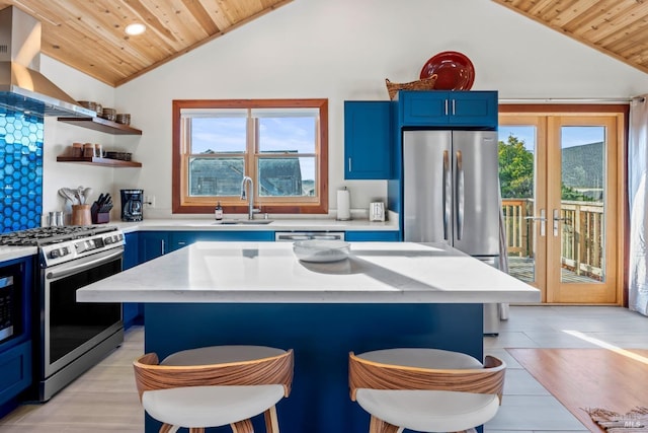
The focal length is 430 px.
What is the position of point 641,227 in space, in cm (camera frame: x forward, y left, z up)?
(429, -314, -11)

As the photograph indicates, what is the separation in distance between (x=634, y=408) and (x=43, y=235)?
365cm

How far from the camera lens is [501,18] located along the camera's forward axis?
4.43m

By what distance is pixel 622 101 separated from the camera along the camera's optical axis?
444 centimetres

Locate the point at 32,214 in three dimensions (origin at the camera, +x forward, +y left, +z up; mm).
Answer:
(3338, 2243, 16)

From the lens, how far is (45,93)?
108 inches

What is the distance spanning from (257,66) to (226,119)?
2.09 ft

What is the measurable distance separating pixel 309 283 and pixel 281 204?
10.6ft

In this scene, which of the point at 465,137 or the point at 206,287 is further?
the point at 465,137

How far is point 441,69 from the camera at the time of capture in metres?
4.20

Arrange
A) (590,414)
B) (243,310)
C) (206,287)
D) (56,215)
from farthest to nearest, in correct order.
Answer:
(56,215), (590,414), (243,310), (206,287)

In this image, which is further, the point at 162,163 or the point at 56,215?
the point at 162,163

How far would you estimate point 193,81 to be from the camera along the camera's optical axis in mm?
4500

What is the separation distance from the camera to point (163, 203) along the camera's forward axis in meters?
4.54

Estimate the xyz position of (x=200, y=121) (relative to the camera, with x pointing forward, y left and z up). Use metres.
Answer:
(4.60, 1.31, 1.01)

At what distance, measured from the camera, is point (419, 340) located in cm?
162

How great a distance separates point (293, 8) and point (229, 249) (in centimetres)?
328

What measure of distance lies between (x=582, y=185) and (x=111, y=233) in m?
4.58

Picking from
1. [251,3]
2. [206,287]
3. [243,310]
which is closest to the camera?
[206,287]

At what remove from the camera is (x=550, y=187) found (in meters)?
4.61

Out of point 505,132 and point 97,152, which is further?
point 505,132

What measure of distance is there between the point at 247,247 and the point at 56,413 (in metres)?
1.43

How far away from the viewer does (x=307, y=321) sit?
63.7 inches
